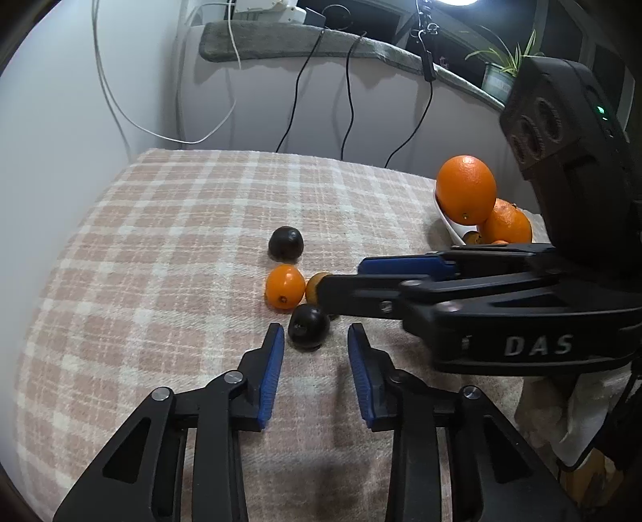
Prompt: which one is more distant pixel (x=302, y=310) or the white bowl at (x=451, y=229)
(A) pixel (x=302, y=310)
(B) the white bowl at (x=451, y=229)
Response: B

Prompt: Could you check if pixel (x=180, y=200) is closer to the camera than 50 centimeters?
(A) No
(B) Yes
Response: B

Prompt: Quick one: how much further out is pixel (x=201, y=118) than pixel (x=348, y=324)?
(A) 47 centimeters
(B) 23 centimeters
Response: B

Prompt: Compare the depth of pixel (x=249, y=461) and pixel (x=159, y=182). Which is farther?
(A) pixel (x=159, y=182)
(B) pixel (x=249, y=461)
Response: A

